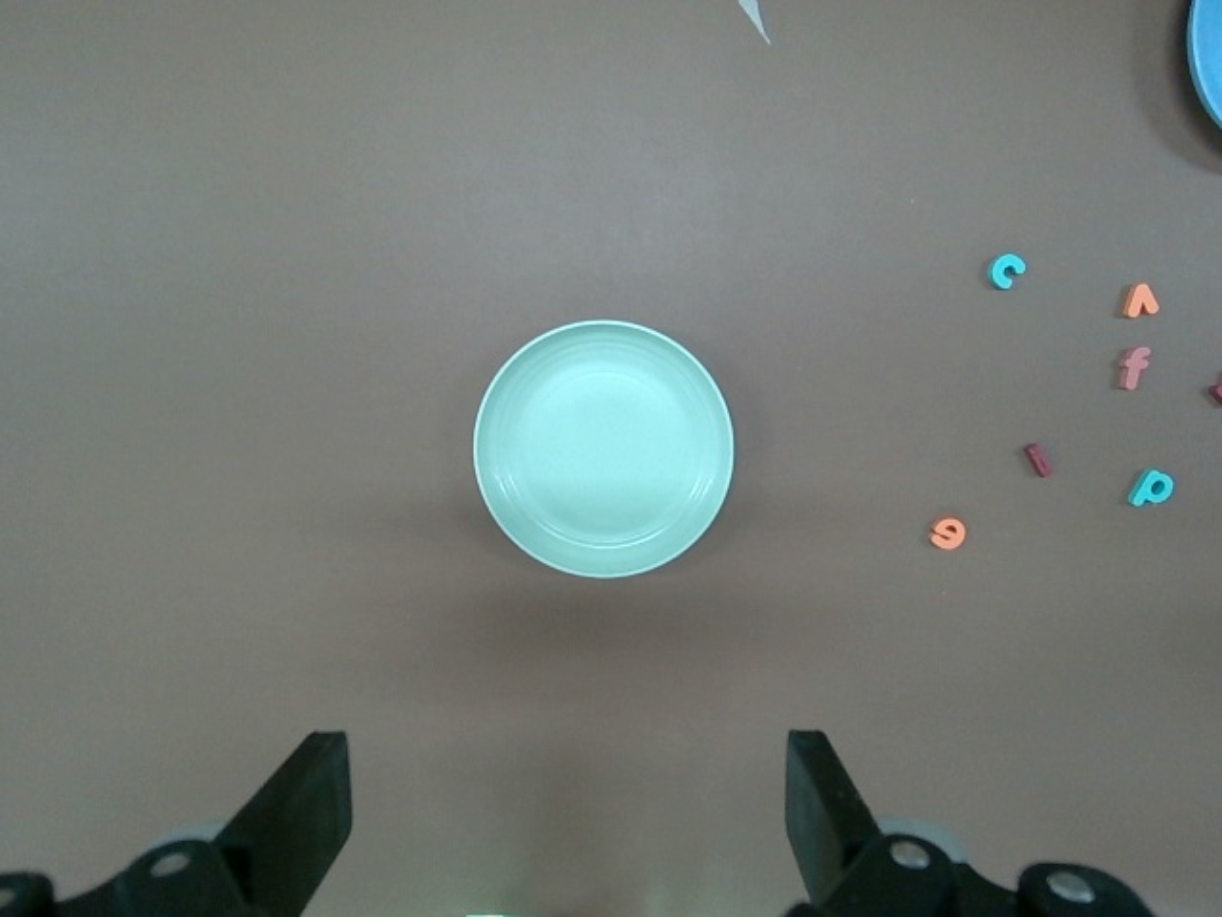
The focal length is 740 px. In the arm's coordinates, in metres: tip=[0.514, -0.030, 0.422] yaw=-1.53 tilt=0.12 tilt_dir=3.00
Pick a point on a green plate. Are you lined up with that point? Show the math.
Green plate: at (604, 434)
Going straight down, the gripper lands at: (615, 433)
Gap right in the picture ≈ -0.009 m
Gap up in the picture ≈ 0.000 m
Picture right, in the arm's axes = (cos(yaw), sin(yaw)) = (cos(-1.53), sin(-1.53)) = (0.041, -0.999)
Picture up, in the arm's axes = (-sin(yaw), cos(yaw)) = (0.999, 0.041)
Move = gap right × picture right + gap up × picture up = -0.009 × (0.041, -0.999) + 0.000 × (0.999, 0.041) = (0.000, 0.009) m
Goal = tip + move = (0.514, -0.030) + (0.000, 0.009) = (0.514, -0.021) m
Distance to move = √(0.000² + 0.009²) = 0.009 m
Lined up (within 0.02 m)? 0.009 < 0.02, so yes
